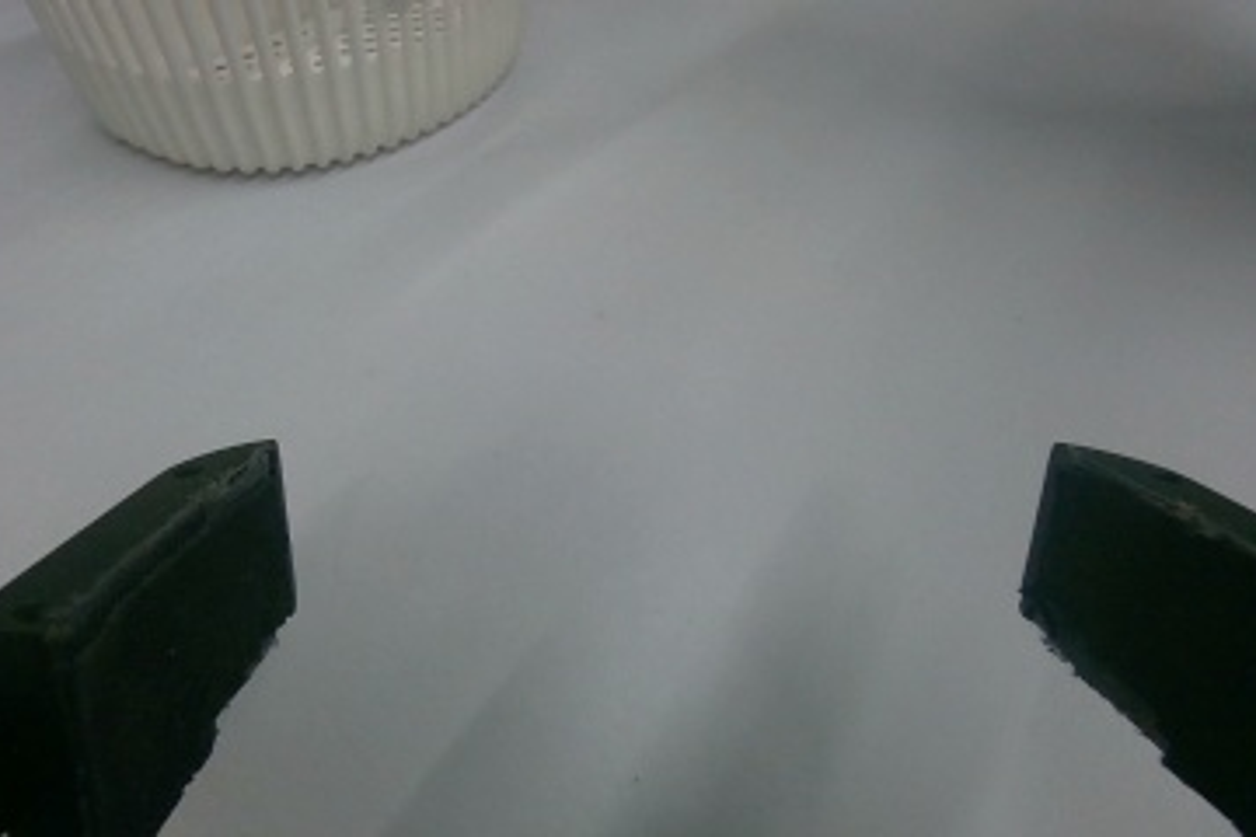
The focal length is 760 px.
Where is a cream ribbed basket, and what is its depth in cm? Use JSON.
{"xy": [242, 85], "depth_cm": 20.0}
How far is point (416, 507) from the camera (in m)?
0.160
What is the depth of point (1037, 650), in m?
0.149
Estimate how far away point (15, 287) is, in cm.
19.3
